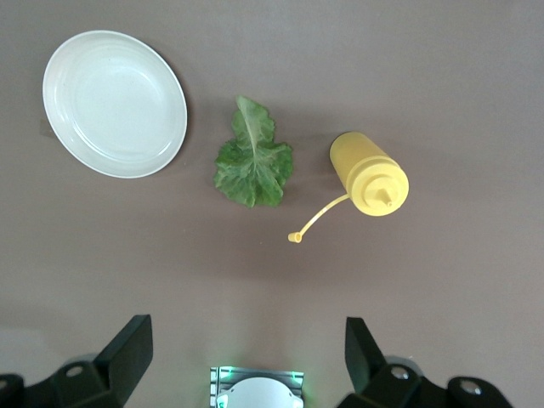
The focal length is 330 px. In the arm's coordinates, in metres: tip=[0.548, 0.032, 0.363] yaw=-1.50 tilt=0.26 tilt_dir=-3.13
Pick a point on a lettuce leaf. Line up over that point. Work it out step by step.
Lettuce leaf: pixel (253, 165)
Going straight down, the gripper lands at: (267, 158)
Gap right in the picture ≈ -0.021 m
Gap up in the picture ≈ -0.011 m
Picture right, in the arm's axes = (cos(yaw), sin(yaw)) = (cos(-1.50), sin(-1.50)) = (0.071, -0.997)
Picture up, in the arm's axes = (-sin(yaw), cos(yaw)) = (0.997, 0.071)
Move = gap right * picture right + gap up * picture up = -0.021 * (0.071, -0.997) + (-0.011) * (0.997, 0.071) = (-0.012, 0.020) m
New position = tip + move = (0.548, 0.032) + (-0.012, 0.020) = (0.536, 0.052) m
Distance to move = sqrt((-0.012)^2 + 0.020^2) = 0.023 m
Lined up already (within 0.02 m)? 0.023 >= 0.02, so no
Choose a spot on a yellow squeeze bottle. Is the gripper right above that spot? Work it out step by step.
Yellow squeeze bottle: pixel (375, 182)
Going straight down, the gripper lands at: (267, 158)
Gap right in the picture ≈ 0.115 m
Gap up in the picture ≈ 0.012 m (measured in the arm's xy plane; from this camera angle, the point appears below the landing spot)
Picture right, in the arm's axes = (cos(yaw), sin(yaw)) = (cos(-1.50), sin(-1.50)) = (0.071, -0.997)
Picture up, in the arm's axes = (-sin(yaw), cos(yaw)) = (0.997, 0.071)
Move = gap right * picture right + gap up * picture up = 0.115 * (0.071, -0.997) + 0.012 * (0.997, 0.071) = (0.020, -0.114) m
New position = tip + move = (0.548, 0.032) + (0.020, -0.114) = (0.568, -0.082) m
Distance to move = sqrt(0.020^2 + (-0.114)^2) = 0.116 m
Lined up (within 0.02 m)? 0.116 >= 0.02, so no
